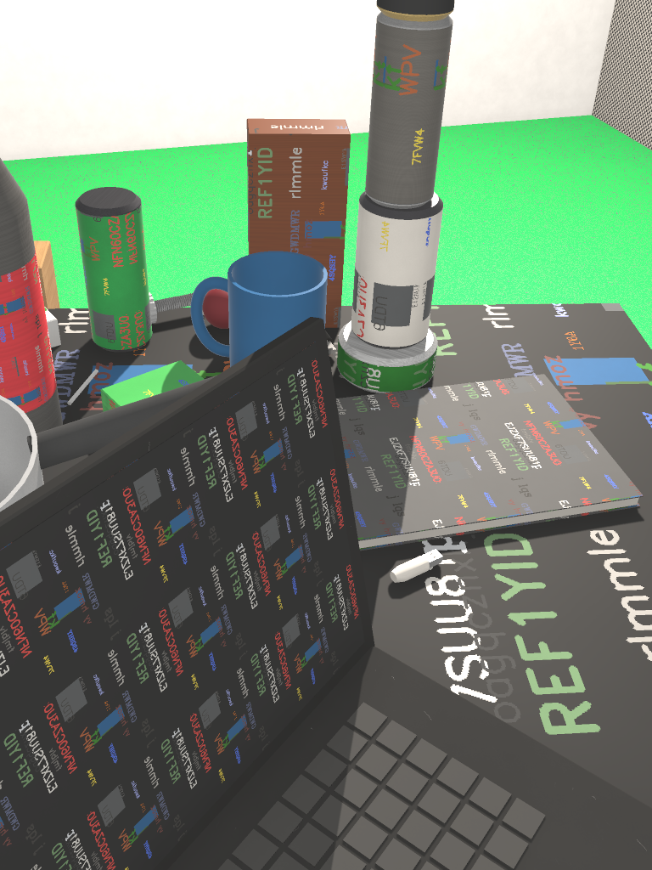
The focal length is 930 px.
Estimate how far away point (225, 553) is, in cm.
42.8
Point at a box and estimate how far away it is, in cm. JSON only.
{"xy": [300, 194], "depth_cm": 79.0}
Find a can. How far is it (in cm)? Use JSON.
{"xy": [115, 268], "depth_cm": 77.0}
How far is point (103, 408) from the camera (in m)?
0.738
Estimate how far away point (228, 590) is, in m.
0.435
